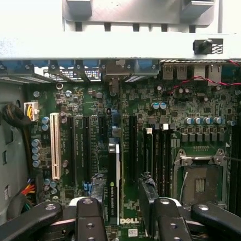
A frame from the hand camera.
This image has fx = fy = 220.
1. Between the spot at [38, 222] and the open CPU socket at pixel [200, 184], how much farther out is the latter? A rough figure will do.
by 22 cm
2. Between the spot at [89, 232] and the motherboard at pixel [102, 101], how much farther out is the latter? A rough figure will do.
by 21 cm
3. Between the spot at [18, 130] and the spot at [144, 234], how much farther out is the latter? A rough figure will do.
by 5 cm
